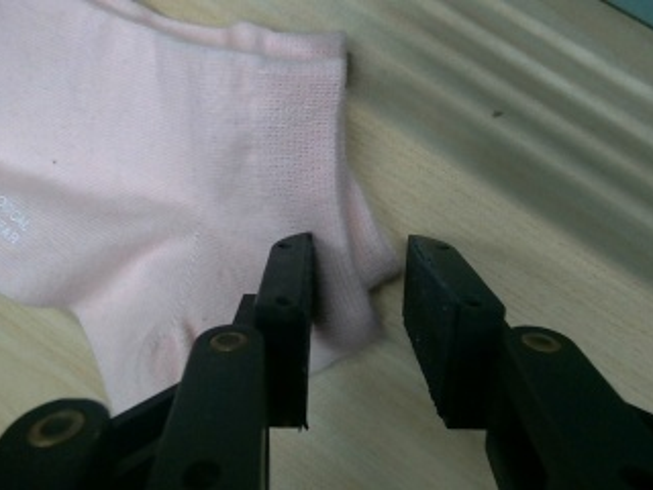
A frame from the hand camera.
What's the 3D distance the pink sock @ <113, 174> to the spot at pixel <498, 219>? Close to 0.094 metres.
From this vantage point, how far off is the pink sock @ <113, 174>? That's 0.106 metres.
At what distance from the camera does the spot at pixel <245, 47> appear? 0.095 metres, roughly.
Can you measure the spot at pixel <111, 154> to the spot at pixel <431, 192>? ~0.078 metres
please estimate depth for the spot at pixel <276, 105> Its depth is about 0.093 metres.
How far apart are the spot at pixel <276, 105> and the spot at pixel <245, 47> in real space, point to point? It comes to 0.015 metres.
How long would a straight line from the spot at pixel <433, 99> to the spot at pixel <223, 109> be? Around 0.050 metres, point to point.
